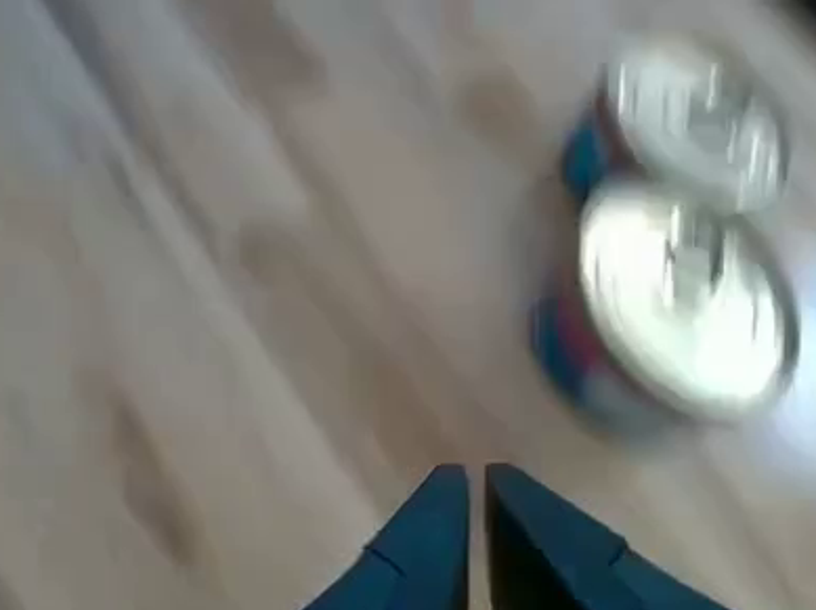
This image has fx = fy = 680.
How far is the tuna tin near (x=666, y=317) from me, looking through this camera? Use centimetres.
22.2 cm.
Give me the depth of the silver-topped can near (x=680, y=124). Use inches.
10.6 in.
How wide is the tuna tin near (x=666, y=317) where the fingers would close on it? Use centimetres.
8.5 cm.
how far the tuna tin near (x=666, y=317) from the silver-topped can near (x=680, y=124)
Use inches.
3.8 in.
